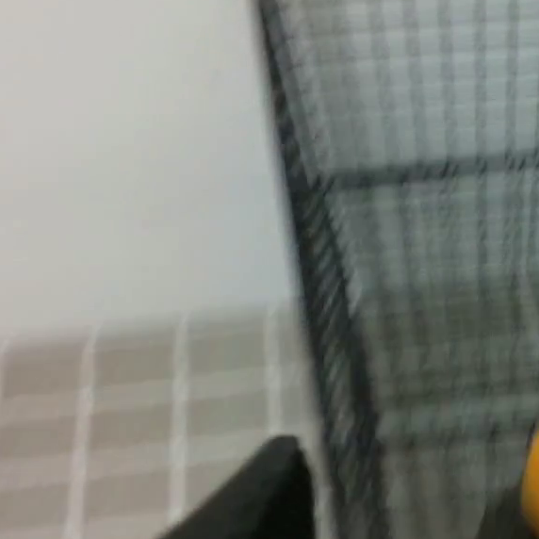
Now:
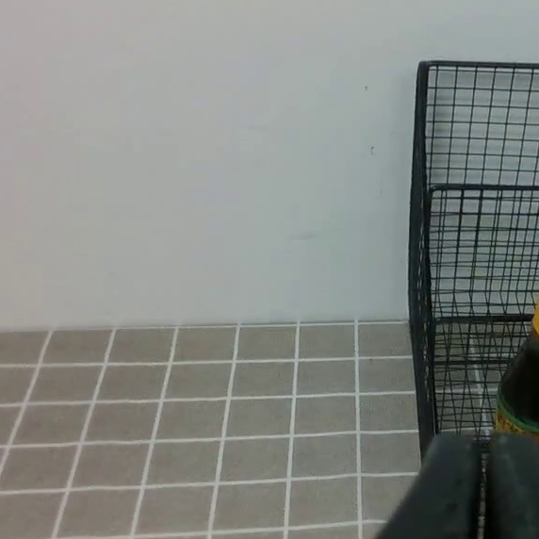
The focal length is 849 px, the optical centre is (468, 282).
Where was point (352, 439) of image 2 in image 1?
hidden
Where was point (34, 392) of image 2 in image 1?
out of view
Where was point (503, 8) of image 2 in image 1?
out of view
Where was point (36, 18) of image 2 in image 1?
out of view
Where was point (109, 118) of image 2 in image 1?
out of view
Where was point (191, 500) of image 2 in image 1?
out of view
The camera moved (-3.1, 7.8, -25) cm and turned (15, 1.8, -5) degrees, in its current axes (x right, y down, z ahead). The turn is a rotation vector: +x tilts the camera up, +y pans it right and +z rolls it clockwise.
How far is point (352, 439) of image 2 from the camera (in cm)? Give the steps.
Match in image 1: hidden, so can't triangulate
Depth by eye ≈ 62.8 cm
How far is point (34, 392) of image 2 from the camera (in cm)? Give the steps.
Match in image 1: out of view, so can't triangulate
Depth by eye ≈ 64.0 cm
